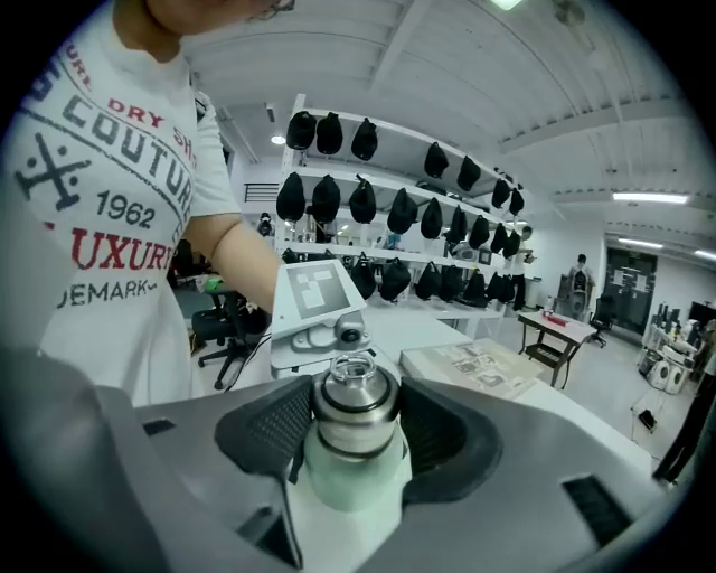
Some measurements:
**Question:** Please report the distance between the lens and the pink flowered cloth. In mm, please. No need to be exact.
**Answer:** Not in frame.

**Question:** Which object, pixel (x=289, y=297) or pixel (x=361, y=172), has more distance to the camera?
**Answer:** Pixel (x=361, y=172).

